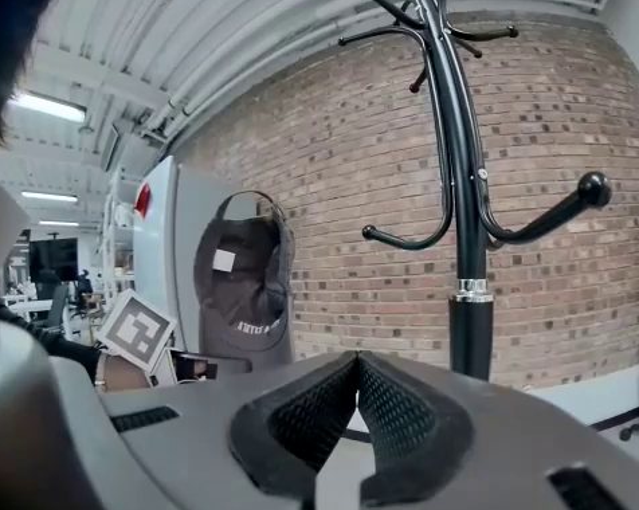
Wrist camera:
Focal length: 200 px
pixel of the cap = [243, 277]
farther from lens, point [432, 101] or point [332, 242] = point [332, 242]
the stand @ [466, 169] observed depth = 168 mm
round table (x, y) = round table not found
